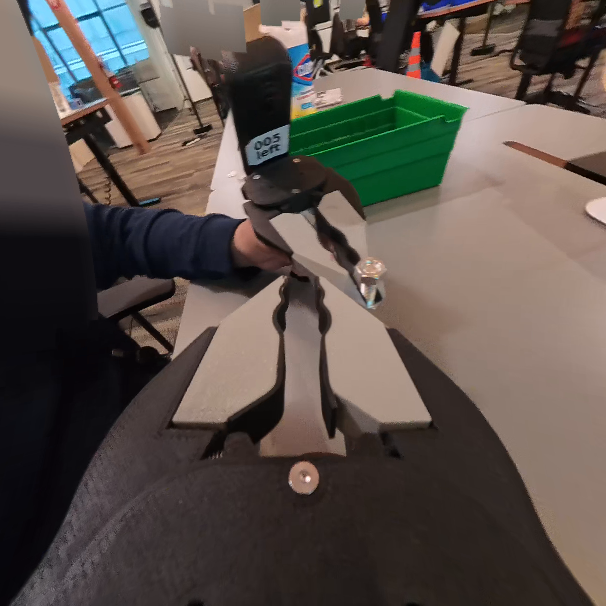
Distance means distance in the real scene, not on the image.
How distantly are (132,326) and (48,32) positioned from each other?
5.616 meters

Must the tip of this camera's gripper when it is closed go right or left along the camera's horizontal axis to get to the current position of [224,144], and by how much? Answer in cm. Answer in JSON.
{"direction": "left", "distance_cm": 26.6}

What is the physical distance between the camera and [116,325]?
0.383 m

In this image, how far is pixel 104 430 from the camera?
0.275 meters

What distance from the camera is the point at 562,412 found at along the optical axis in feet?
0.595

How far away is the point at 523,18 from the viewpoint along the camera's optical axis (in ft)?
15.780

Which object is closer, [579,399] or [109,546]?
[109,546]

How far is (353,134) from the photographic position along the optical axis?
20.07 inches

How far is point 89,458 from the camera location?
0.831ft

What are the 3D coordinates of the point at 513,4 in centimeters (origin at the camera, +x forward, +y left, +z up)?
(215.1, -178.2, 252.7)

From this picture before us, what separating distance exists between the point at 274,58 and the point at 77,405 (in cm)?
35.6

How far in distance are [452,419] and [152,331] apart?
117.0 centimetres

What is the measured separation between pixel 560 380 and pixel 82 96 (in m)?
6.176

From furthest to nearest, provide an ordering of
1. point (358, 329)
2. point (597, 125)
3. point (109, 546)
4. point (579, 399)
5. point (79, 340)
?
point (597, 125) → point (79, 340) → point (579, 399) → point (358, 329) → point (109, 546)

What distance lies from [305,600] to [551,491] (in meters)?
0.207

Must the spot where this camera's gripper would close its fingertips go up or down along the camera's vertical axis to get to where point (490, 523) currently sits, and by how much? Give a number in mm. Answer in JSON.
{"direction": "down", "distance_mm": 53}

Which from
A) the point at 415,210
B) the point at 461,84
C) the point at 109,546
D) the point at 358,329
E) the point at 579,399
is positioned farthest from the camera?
the point at 461,84

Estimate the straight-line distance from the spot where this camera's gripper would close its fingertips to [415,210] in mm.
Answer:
313

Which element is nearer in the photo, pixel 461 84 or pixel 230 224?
pixel 230 224

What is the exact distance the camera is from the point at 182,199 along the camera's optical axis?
2643 mm

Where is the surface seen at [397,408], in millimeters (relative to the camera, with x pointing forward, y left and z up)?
(67, -25, -28)

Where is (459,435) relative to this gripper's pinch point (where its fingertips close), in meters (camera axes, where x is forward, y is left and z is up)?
(-0.092, -0.038, -0.046)

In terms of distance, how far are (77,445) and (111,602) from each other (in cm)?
30.6

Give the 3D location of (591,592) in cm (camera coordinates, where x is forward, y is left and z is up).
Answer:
(12.9, -14.6, -14.7)

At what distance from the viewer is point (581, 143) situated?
0.419 metres

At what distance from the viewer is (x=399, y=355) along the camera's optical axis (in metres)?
0.084

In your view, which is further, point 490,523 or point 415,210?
point 415,210
